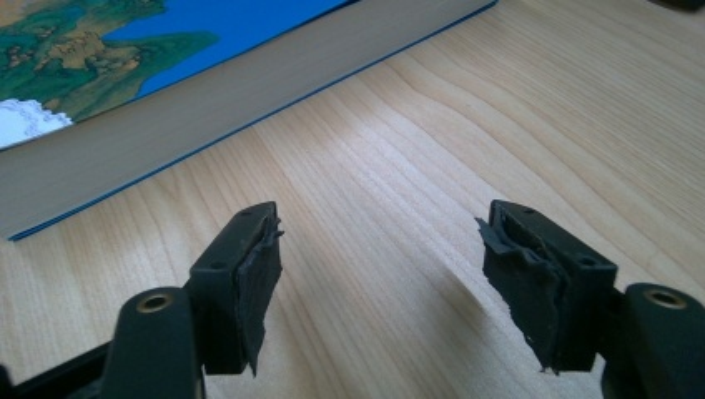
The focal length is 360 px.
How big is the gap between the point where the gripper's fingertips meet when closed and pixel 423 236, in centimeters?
2.0

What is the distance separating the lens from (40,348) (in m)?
0.10

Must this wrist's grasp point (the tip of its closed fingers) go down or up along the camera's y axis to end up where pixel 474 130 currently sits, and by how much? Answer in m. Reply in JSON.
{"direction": "up", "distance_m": 0.035}

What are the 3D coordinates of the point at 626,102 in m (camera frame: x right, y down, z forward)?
(0.119, -0.042, 0.156)

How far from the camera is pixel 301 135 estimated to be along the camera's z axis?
0.15m

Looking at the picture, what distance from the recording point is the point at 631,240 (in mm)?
122

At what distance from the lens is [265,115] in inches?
5.96

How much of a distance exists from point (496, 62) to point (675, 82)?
0.08 metres

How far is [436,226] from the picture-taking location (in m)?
0.12

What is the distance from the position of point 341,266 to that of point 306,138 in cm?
5.6

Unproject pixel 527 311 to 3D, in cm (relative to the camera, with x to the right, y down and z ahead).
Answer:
(3.7, 2.4, 7.5)

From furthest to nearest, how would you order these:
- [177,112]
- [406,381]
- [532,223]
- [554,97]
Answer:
[554,97], [177,112], [406,381], [532,223]

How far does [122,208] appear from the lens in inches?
5.11

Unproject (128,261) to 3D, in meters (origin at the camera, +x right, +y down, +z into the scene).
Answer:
(-0.074, 0.021, 0.119)

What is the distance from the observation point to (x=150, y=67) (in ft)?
0.39

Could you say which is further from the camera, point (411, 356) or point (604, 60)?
point (604, 60)

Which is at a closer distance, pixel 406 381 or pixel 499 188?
pixel 406 381

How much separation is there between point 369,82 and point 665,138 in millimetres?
124

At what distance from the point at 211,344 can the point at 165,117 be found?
0.291 ft

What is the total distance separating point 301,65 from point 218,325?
110 millimetres

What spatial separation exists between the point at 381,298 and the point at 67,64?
130mm

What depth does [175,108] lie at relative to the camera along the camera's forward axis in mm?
124

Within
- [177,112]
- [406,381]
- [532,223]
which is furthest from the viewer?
[177,112]

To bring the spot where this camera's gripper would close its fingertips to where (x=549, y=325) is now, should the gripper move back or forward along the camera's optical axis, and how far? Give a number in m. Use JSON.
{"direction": "back", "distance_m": 0.044}

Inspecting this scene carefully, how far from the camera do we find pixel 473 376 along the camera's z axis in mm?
101

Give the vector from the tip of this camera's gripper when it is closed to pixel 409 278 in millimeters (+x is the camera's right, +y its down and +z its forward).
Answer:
(10, 19, 4)
